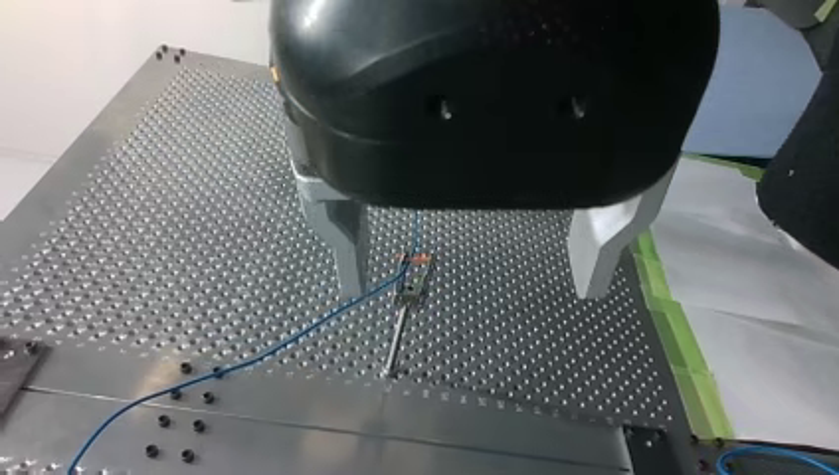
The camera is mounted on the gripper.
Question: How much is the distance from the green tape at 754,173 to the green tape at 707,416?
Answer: Around 0.678 metres, point to point.

